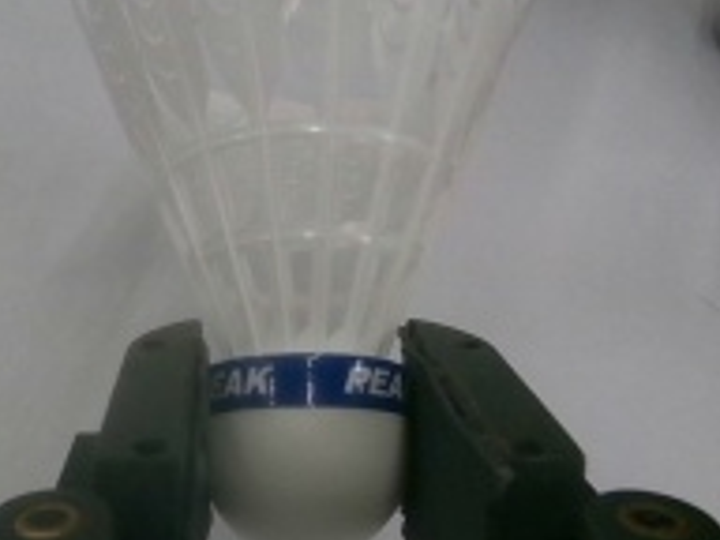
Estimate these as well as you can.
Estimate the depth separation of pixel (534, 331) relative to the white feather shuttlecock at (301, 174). Approx. 108 mm
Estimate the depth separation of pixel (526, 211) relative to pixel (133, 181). Approx. 51 mm
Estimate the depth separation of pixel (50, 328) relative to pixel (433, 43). Approx. 45 mm
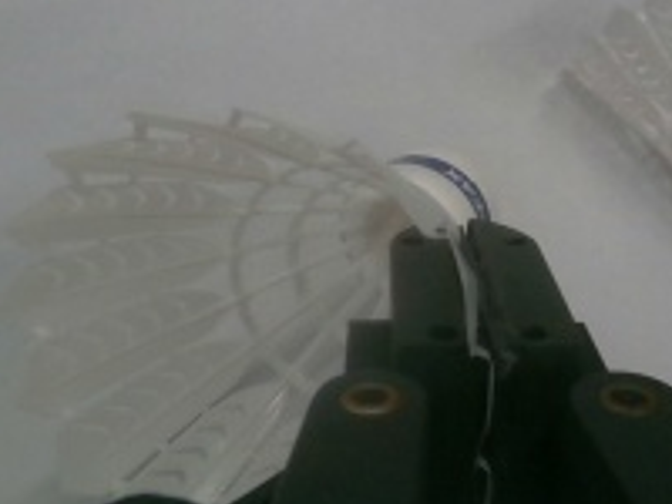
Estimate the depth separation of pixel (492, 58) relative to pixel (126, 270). Approx. 66 mm
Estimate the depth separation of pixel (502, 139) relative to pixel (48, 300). Approx. 63 mm
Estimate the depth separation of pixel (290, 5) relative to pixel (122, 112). Approx. 26 mm
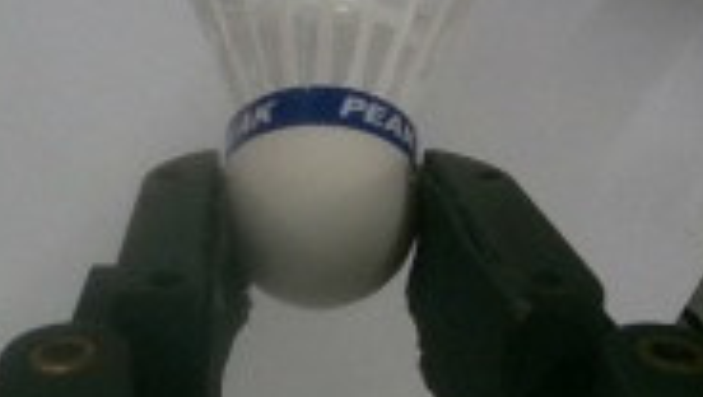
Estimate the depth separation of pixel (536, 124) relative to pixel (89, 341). Approx. 294 mm
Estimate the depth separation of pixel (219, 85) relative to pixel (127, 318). Approx. 224 mm
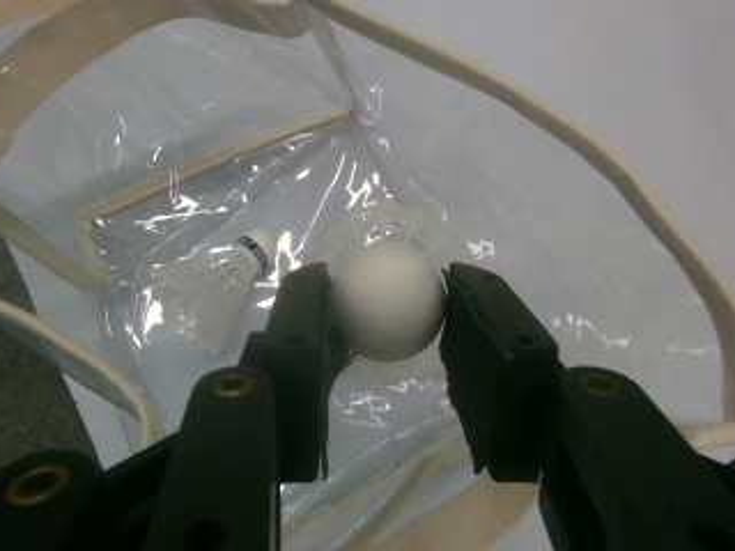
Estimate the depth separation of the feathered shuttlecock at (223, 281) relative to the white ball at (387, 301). Approx. 196 mm
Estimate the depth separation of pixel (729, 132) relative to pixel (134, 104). Approx. 111 mm
